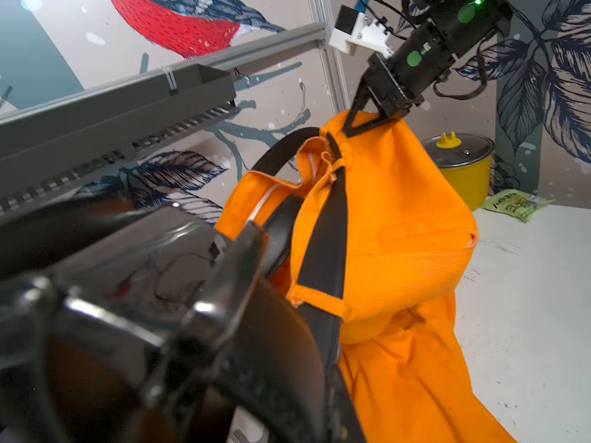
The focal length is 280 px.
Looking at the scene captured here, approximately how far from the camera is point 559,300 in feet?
1.242

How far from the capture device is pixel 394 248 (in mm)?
303

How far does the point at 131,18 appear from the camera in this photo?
0.517 metres

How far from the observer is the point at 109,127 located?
37.6 centimetres

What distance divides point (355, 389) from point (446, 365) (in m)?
0.119

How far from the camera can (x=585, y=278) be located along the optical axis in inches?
15.35

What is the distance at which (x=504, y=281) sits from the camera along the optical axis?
17.08 inches

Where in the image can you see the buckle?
(114, 320)

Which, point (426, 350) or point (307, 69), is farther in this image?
point (307, 69)

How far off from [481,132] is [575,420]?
20.79 inches

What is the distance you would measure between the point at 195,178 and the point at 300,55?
422 millimetres

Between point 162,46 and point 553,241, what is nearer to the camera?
point 553,241

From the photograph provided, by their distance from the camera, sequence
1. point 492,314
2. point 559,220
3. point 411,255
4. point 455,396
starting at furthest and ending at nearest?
point 559,220, point 492,314, point 455,396, point 411,255

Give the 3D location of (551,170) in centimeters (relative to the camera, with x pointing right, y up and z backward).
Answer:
(54.6, 10.3, -55.0)

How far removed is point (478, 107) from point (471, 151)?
4.51 inches

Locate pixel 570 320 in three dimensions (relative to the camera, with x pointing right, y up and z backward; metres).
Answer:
(0.377, -0.127, -0.353)

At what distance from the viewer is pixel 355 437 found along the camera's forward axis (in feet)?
0.212

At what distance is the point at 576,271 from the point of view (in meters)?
0.404
